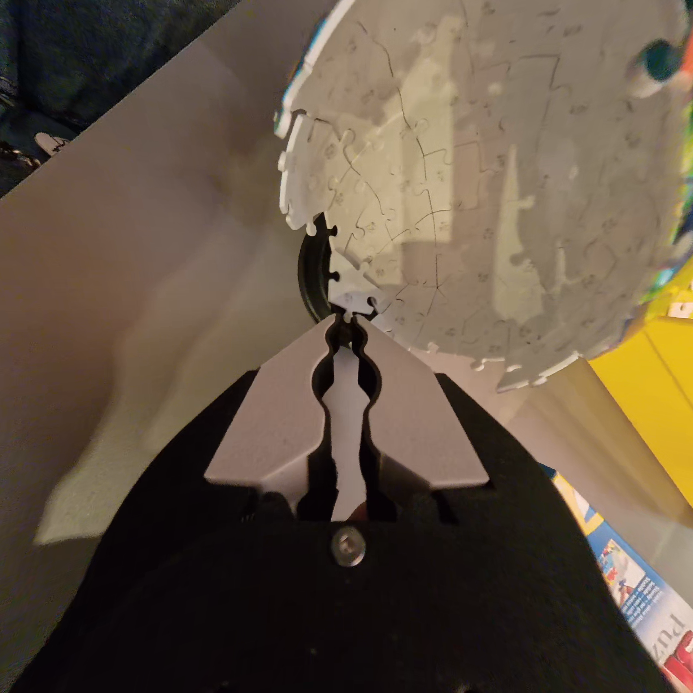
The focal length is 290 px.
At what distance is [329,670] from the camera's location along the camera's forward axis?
38 mm

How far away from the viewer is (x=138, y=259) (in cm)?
14.1

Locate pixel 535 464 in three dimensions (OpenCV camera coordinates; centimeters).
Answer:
(4.4, 2.7, 6.8)

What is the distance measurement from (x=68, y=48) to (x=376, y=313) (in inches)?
9.08

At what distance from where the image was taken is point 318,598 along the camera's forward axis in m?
0.04

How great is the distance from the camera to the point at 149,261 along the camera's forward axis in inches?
5.59

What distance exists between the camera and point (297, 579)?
0.05 metres

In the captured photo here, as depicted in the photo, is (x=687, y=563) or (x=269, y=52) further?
(x=687, y=563)

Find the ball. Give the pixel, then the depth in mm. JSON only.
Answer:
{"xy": [506, 169], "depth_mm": 101}

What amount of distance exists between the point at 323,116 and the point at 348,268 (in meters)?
0.07

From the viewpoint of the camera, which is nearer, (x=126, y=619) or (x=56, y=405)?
(x=126, y=619)

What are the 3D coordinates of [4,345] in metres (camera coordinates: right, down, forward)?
(-0.150, 0.000, 0.128)

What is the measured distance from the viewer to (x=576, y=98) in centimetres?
6.5

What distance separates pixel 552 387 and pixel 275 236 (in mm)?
216

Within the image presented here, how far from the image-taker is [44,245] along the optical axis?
0.13 meters

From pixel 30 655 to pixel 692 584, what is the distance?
481 millimetres

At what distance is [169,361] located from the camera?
146mm

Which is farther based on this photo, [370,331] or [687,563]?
[687,563]
